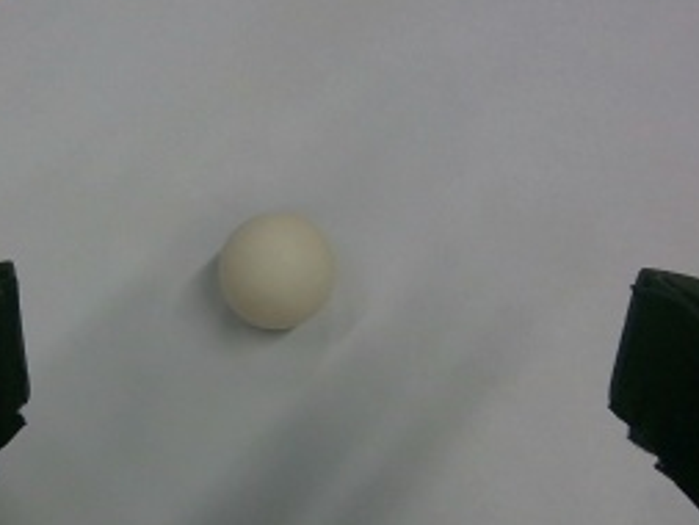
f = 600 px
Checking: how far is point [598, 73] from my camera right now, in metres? 0.279 metres.
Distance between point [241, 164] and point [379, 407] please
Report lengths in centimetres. 11.4 centimetres.
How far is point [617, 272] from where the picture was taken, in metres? 0.237 metres.
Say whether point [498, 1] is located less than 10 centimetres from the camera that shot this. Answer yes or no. No.
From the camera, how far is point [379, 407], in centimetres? 20.8 centimetres.
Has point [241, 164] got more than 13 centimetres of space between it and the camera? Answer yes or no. Yes.
